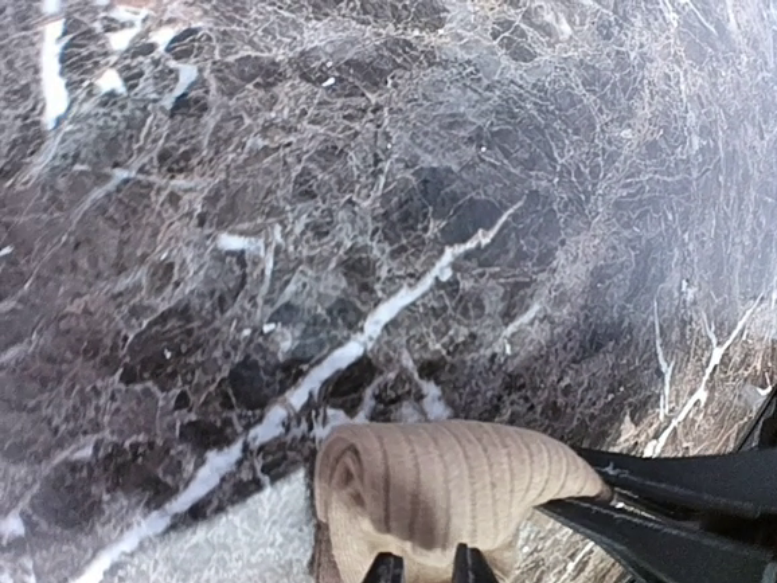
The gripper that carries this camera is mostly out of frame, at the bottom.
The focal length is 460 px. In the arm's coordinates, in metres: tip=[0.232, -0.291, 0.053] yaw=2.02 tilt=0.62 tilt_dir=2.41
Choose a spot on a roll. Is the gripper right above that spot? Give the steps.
Roll: pixel (430, 497)
Spot straight below the gripper: (397, 537)
Offset right in the image ≈ 0.007 m
Offset up in the image ≈ 0.011 m
Image right, in the arm's axes = (cos(yaw), sin(yaw)) = (cos(2.02), sin(2.02)) = (-0.434, 0.901)
Image up, in the arm's axes = (-sin(yaw), cos(yaw)) = (-0.901, -0.434)
Move = offset right × image right + offset up × image up = 0.007 × (-0.434, 0.901) + 0.011 × (-0.901, -0.434) = (-0.013, 0.002) m
Target = tip + move = (0.232, -0.291) + (-0.013, 0.002) = (0.219, -0.289) m
Length of the move = √((-0.013)² + 0.002²) = 0.013 m
Lined up (within 0.02 m)? 0.013 < 0.02, so yes
